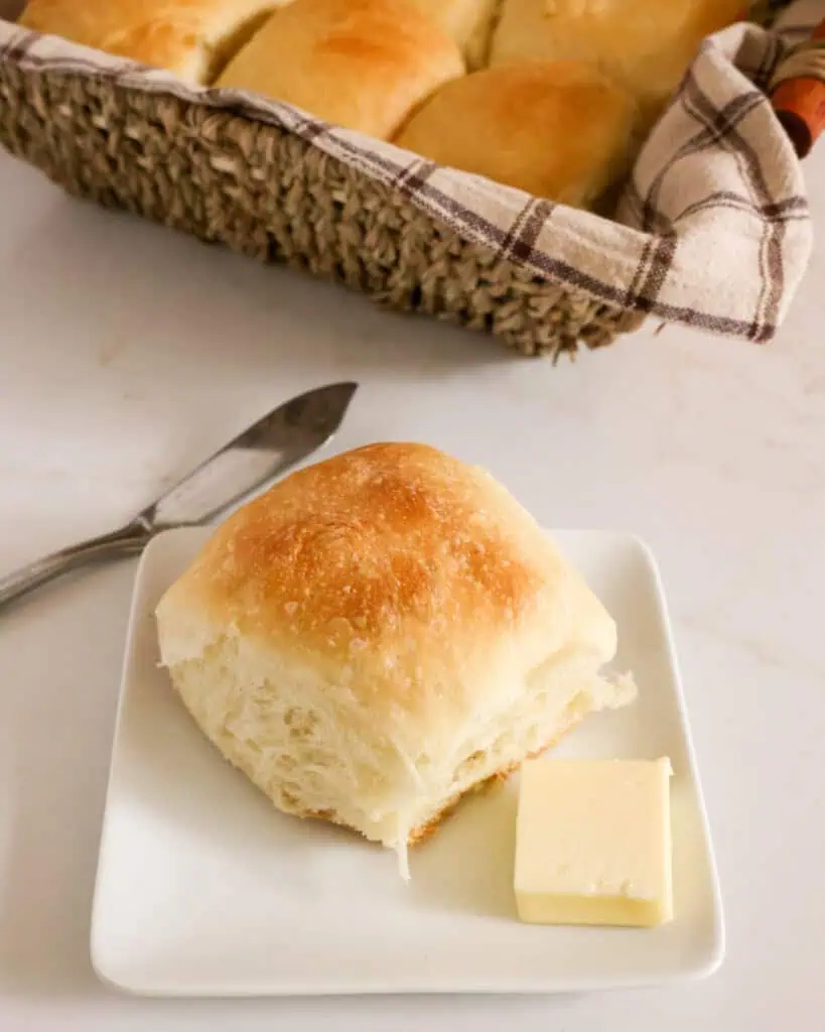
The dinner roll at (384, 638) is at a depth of 13.2 inches.
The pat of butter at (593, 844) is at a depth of 13.0 inches.
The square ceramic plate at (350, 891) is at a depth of 13.3 inches.
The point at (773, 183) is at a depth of 17.3 inches.
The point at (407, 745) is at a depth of 12.9 inches.
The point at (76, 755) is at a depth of 14.9 inches.
